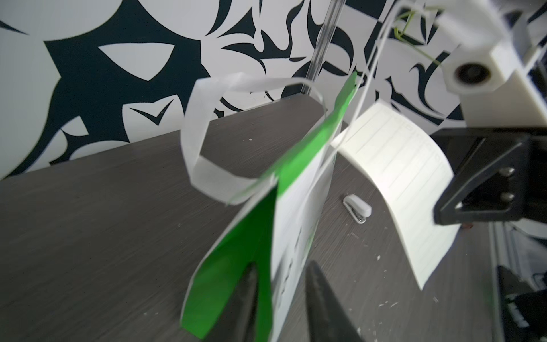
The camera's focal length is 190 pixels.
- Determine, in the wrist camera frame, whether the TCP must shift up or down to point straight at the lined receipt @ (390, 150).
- up
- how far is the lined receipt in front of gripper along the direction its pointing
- 6.1 centimetres
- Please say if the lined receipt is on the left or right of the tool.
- right
